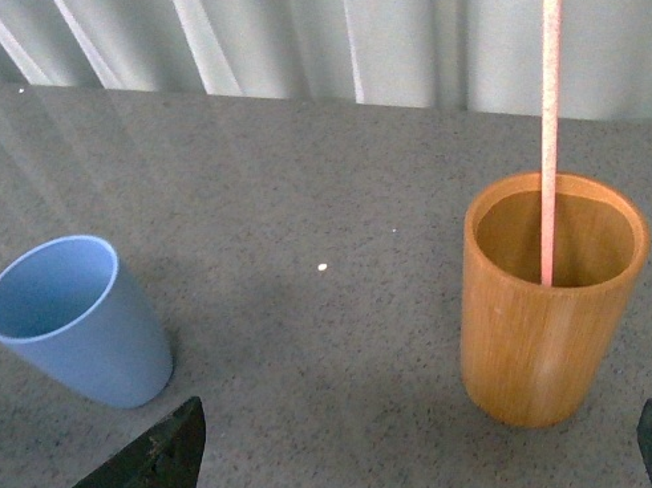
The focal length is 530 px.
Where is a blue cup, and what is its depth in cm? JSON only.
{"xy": [52, 301], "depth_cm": 33.2}
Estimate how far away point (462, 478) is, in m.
0.300
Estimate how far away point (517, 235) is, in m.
0.282
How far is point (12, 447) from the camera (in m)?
0.355
